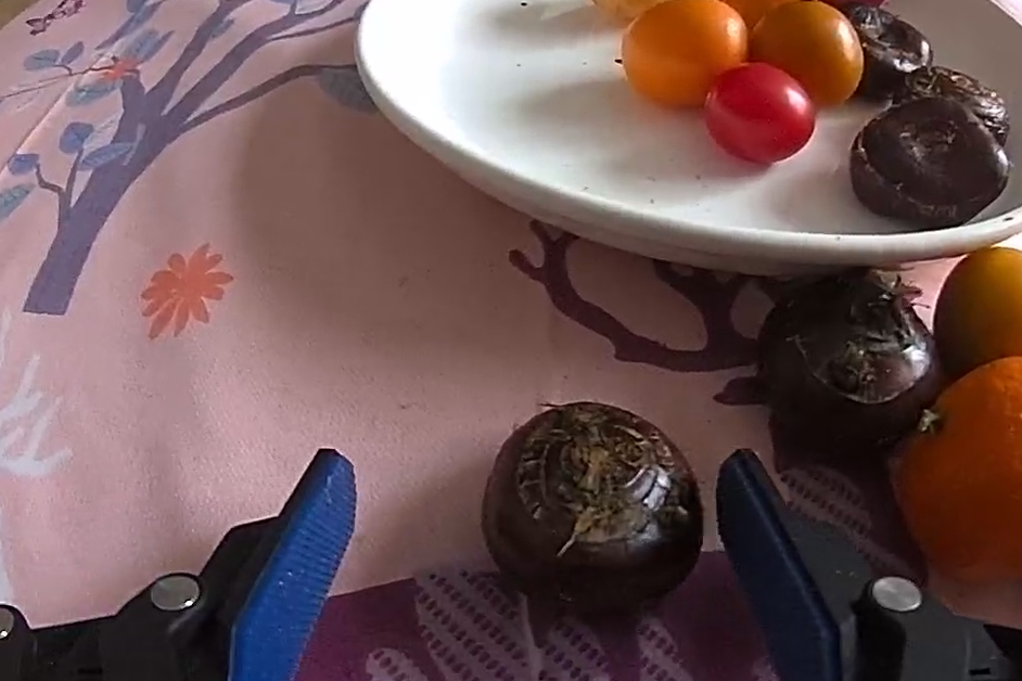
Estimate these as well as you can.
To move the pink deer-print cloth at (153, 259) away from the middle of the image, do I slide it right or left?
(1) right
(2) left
2
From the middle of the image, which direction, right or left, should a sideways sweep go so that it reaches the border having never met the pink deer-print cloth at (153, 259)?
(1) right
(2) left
1
